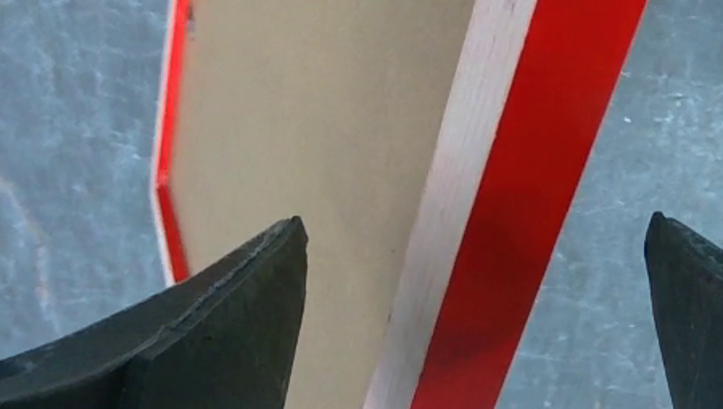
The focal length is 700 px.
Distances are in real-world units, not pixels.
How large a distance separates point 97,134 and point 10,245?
14.1cm

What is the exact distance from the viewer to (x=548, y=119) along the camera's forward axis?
11.1 centimetres

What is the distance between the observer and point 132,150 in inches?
19.01

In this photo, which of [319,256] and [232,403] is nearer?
[232,403]

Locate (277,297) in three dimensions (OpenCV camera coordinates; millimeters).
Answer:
(-14, 16, 129)

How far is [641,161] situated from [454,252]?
245 mm

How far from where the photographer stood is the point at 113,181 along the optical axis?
1.643 feet

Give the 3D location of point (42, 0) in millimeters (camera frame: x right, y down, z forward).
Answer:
(-197, -129, 469)

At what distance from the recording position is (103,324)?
0.098m

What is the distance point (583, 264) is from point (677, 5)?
146mm

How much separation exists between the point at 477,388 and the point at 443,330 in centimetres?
1.8

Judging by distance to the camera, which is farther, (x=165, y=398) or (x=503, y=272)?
(x=503, y=272)

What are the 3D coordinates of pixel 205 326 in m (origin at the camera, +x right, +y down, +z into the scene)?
(-0.020, 0.016, 0.099)

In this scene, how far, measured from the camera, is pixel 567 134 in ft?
0.369

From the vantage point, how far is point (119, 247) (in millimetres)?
523

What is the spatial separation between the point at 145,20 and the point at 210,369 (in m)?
0.379

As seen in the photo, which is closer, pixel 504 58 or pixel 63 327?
pixel 504 58

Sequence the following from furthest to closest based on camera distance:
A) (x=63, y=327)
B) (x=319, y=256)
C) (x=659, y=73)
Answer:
(x=63, y=327)
(x=659, y=73)
(x=319, y=256)

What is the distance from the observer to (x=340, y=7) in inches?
6.98

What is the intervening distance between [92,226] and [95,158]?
0.053m

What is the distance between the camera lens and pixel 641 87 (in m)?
0.319

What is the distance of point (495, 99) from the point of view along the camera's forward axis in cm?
11.0

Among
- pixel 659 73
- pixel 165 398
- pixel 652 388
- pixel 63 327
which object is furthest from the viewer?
pixel 63 327
